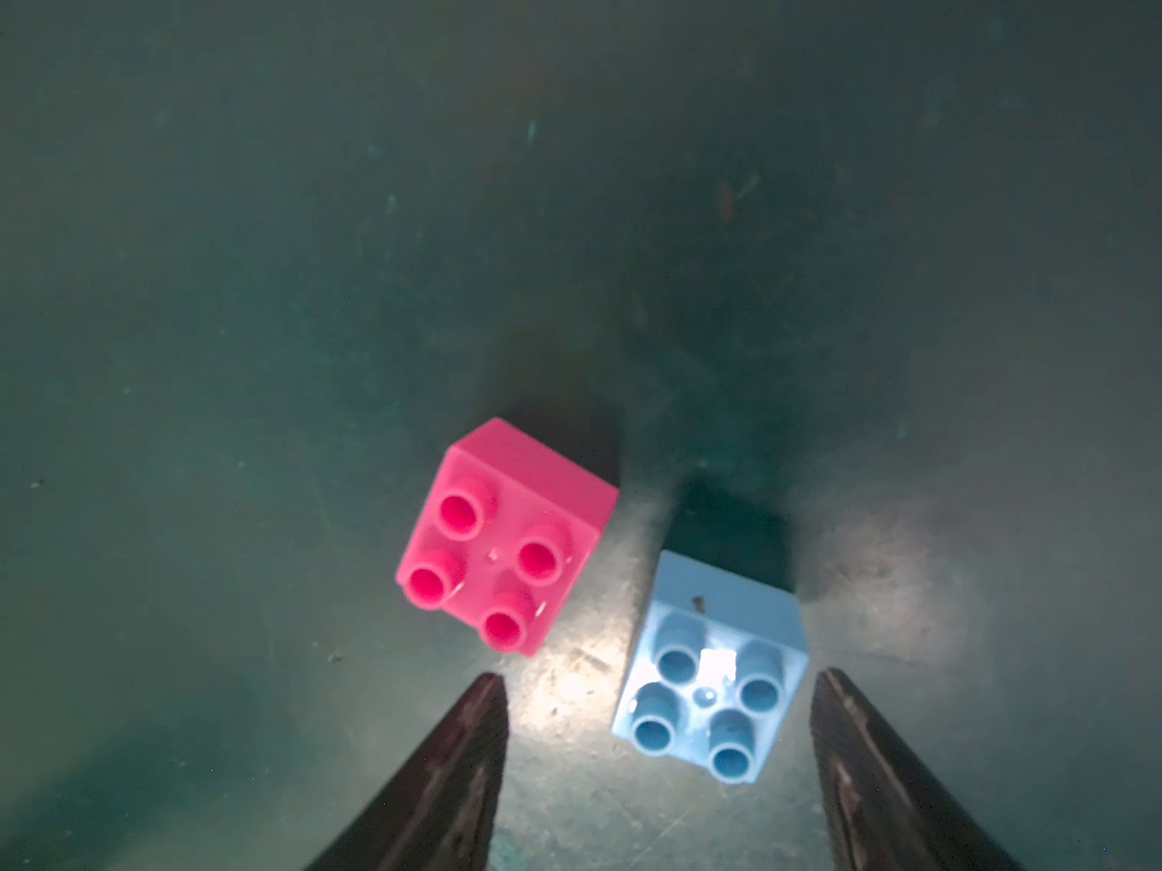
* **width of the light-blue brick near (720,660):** 3.0 cm.
